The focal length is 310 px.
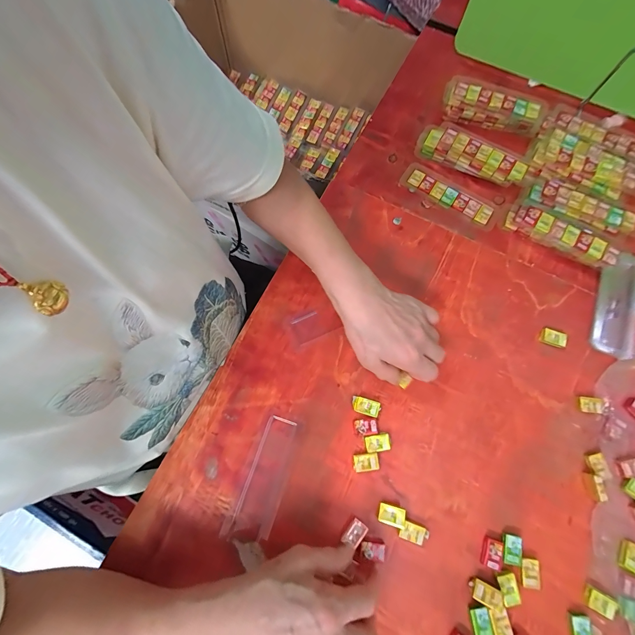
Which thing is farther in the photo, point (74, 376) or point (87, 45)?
point (74, 376)

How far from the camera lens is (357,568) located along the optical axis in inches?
11.93

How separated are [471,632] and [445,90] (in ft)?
2.127

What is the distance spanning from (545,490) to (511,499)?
3.9 centimetres

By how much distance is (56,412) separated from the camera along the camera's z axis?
191 millimetres

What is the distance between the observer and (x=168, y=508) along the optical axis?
0.320 meters

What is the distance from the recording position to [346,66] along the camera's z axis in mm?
726

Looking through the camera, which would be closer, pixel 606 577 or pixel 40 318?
pixel 40 318

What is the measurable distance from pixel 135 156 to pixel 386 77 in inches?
28.38

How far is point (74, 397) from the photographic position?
0.655 feet

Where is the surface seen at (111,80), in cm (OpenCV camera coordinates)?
(-10.9, -12.5, 16.4)

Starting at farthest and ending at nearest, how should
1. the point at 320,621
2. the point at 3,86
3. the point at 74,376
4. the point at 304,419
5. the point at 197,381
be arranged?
the point at 304,419 → the point at 197,381 → the point at 320,621 → the point at 74,376 → the point at 3,86

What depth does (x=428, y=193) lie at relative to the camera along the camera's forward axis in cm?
43.0

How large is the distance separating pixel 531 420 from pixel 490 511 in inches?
4.33

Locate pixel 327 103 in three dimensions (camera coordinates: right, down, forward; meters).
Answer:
(0.026, -0.548, 0.795)

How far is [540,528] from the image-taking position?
1.054 ft

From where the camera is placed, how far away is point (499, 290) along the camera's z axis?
399 mm

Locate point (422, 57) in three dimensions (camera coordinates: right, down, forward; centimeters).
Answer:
(17.3, -43.0, 51.4)

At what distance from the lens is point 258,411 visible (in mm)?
347

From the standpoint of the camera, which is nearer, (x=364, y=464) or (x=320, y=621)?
(x=320, y=621)

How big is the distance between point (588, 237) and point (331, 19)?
661 mm

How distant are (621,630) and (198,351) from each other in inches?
18.92

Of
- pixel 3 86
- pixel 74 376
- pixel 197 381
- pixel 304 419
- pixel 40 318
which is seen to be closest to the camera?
pixel 3 86
